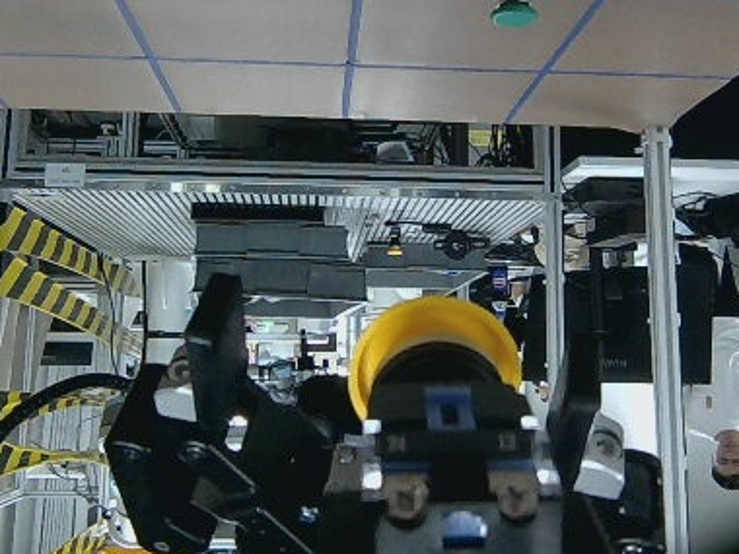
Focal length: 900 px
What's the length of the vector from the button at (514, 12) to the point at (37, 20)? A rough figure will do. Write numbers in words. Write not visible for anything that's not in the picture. fifty-three centimetres
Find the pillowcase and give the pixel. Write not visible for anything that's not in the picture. not visible
